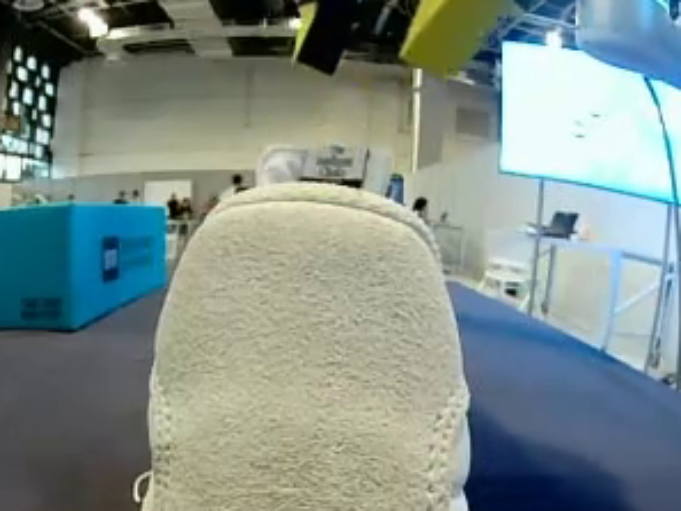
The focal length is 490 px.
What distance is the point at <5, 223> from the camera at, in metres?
~0.44 m
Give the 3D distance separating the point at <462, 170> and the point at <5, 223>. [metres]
~5.69 m
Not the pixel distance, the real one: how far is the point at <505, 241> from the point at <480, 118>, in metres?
~2.55 m
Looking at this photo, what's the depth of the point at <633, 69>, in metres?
~0.50 m
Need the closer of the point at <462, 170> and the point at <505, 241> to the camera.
the point at <505, 241>
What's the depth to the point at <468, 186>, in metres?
~5.57 m
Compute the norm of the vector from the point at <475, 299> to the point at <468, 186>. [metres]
~4.90 m
